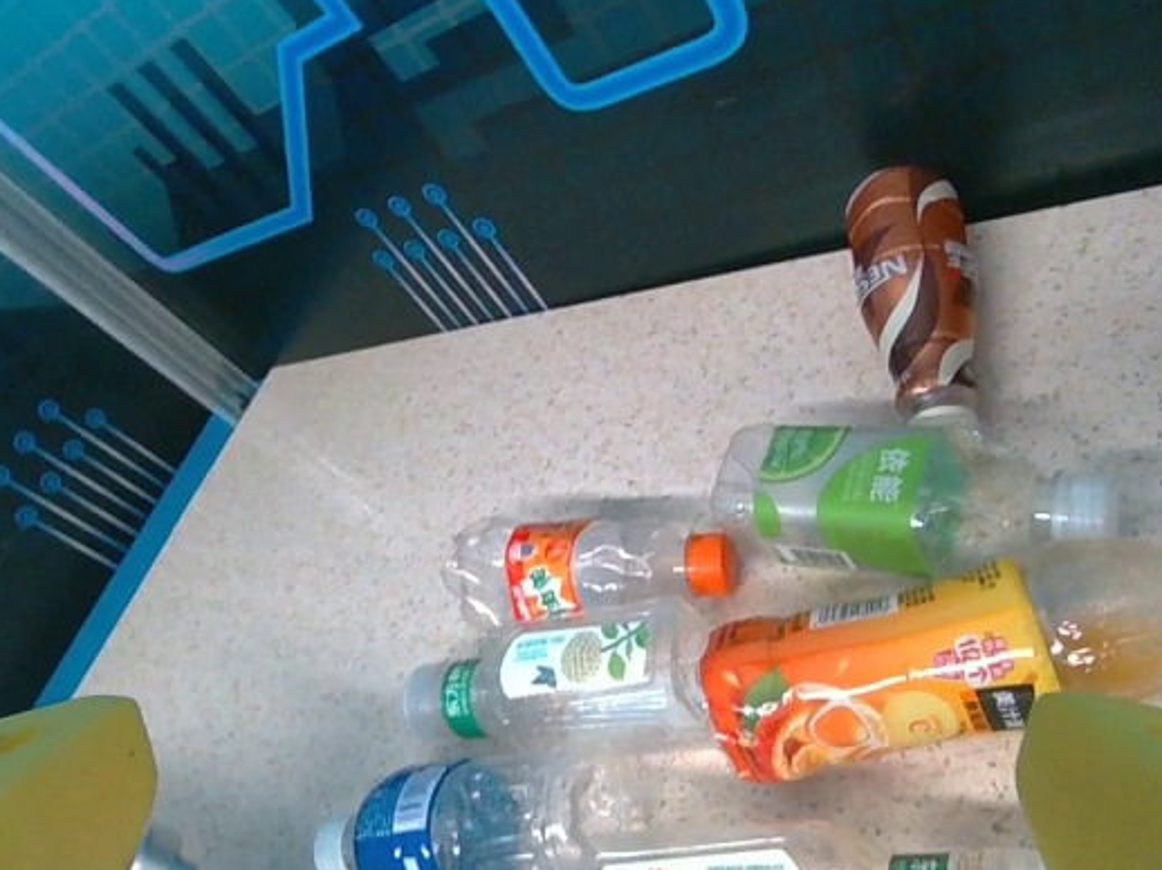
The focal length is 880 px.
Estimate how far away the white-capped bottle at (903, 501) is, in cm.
35.4
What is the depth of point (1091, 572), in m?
0.296
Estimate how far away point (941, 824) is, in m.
0.325
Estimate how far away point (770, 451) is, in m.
0.403
